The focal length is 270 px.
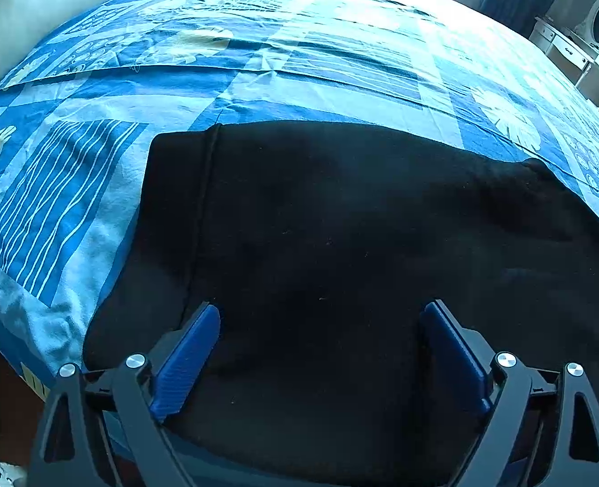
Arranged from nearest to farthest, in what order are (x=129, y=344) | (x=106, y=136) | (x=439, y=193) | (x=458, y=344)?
(x=458, y=344) → (x=129, y=344) → (x=439, y=193) → (x=106, y=136)

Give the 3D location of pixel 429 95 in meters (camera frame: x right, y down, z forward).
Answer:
(0.135, -0.155, 0.235)

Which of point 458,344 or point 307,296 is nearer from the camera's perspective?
point 458,344

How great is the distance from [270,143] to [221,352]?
106 mm

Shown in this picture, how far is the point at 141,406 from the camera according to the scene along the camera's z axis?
5.2 centimetres

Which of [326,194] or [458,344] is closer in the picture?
[458,344]

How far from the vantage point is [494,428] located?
40 mm

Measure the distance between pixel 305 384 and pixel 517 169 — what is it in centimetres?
21.2

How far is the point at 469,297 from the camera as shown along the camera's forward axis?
0.121 meters

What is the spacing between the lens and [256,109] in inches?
7.71

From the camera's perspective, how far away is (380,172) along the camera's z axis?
13.9 centimetres

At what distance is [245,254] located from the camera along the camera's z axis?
124 millimetres

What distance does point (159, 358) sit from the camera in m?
0.075

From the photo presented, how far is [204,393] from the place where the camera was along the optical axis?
3.89 inches

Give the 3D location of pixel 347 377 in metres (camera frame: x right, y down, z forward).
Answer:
(0.019, 0.057, 0.105)

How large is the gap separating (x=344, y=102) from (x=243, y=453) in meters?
0.246

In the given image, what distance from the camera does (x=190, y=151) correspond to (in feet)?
0.450

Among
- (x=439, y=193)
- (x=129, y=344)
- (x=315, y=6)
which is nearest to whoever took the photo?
(x=129, y=344)

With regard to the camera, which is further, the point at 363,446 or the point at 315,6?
the point at 315,6

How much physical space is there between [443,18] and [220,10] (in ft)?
1.909

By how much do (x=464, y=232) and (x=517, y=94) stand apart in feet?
1.320

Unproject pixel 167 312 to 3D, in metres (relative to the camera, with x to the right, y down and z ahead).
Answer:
(-0.061, 0.032, 0.114)

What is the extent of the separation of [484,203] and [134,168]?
0.759 feet
